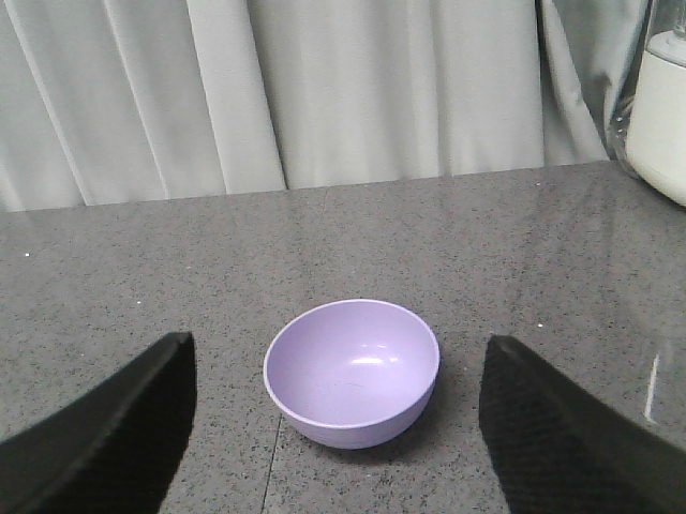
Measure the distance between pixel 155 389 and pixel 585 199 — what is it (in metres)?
0.682

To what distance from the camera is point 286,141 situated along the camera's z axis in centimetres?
79.4

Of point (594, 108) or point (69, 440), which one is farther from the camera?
point (594, 108)

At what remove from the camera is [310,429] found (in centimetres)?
36.4

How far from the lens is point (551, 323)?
1.622 feet

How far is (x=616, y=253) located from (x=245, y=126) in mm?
505

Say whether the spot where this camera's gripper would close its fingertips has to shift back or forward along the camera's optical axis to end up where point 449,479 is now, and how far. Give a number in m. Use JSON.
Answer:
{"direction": "forward", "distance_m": 0.252}

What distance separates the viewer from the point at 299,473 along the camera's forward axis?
39.1 cm

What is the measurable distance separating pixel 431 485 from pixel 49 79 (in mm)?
716

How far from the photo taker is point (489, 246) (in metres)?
0.617

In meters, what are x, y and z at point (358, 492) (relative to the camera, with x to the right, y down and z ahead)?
(0.011, 0.175, 0.373)

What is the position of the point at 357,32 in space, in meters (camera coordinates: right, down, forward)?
(0.019, -0.274, 0.700)

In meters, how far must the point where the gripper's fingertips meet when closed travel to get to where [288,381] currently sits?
0.316

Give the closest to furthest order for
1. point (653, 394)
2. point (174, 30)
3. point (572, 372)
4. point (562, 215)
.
point (653, 394) < point (572, 372) < point (562, 215) < point (174, 30)

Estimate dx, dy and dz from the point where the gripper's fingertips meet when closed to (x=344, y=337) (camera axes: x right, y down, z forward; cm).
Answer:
(0.1, 5.3, 33.7)

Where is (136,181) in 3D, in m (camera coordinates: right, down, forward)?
(-0.324, -0.094, 0.840)

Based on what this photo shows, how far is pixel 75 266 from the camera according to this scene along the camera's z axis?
69.7 centimetres

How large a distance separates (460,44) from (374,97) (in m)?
0.132

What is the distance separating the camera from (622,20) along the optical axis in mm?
694

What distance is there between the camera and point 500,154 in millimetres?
779

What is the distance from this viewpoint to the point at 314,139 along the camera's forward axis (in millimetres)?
792

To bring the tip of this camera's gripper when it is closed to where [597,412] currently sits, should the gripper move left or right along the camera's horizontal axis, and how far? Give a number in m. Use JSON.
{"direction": "right", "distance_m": 0.041}

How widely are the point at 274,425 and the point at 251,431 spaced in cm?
1.9

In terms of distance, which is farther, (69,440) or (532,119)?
(532,119)

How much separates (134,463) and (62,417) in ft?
0.045

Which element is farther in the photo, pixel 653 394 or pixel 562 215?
pixel 562 215

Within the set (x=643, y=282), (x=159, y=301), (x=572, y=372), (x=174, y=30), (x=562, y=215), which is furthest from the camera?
(x=174, y=30)
